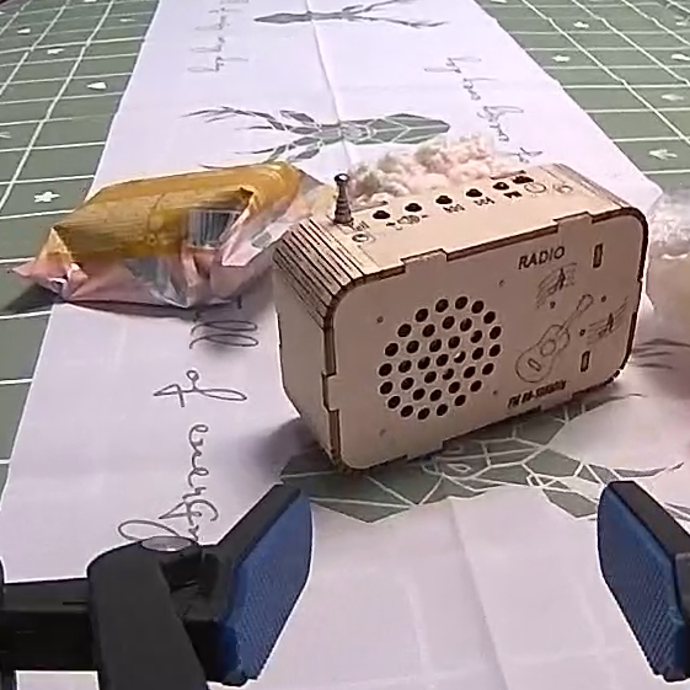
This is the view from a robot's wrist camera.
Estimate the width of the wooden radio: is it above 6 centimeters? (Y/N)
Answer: Y
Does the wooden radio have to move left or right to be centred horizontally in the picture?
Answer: Left
